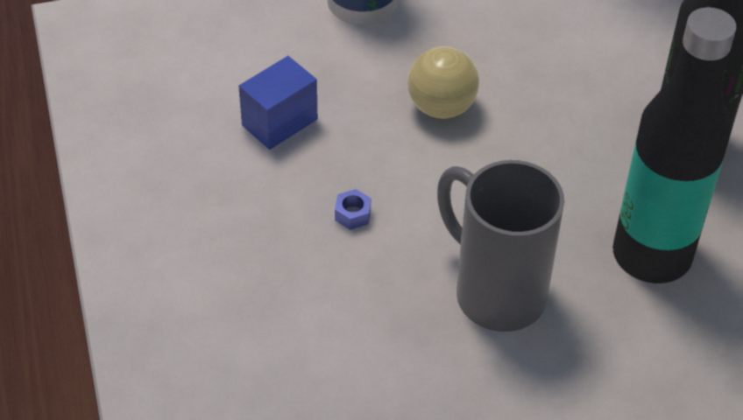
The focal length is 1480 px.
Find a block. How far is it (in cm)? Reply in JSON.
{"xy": [279, 101], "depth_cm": 113.3}
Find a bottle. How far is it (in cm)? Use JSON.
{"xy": [677, 157], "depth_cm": 97.9}
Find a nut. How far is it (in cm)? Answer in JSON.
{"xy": [355, 201], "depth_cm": 112.2}
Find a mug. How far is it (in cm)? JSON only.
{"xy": [498, 257], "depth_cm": 99.2}
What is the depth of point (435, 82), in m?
1.145
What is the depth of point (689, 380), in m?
1.032
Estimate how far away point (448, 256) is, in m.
1.098
